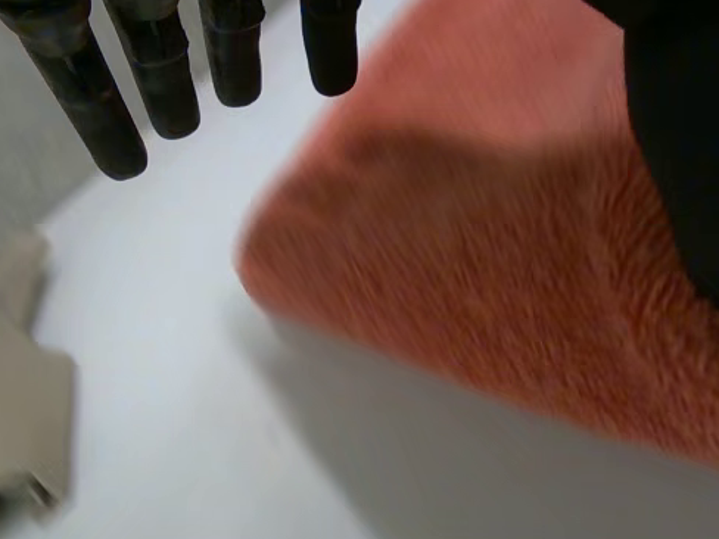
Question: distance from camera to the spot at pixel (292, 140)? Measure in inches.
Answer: 14.3 inches

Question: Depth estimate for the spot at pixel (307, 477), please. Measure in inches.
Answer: 7.1 inches

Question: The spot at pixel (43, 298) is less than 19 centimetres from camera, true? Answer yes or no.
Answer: no

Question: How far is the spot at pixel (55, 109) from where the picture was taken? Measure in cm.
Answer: 58.7 centimetres

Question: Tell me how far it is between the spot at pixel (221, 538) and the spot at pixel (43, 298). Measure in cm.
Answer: 30.9 centimetres

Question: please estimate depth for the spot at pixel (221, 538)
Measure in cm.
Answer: 17.9 centimetres

